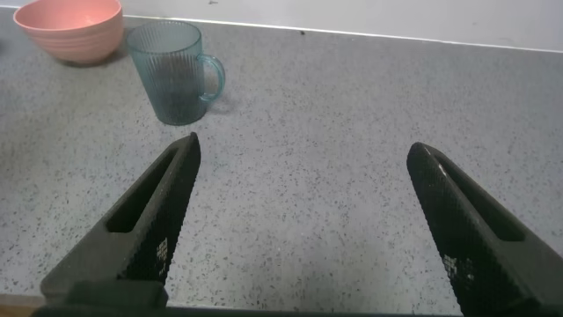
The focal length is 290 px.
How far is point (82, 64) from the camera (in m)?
0.477
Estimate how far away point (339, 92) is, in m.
0.464
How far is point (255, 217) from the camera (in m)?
0.299
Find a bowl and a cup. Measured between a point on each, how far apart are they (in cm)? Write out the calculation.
Bowl: at (70, 32), depth ~ 40.5 cm
Cup: at (173, 75), depth ~ 32.9 cm
Gap in the image plane ~ 19.7 cm
Depth gap = 40.5 - 32.9 = 7.6 cm
Straight-line distance = sqrt(gap in the image plane**2 + depth gap**2) = sqrt(19.7**2 + 7.6**2) = 21.1 cm
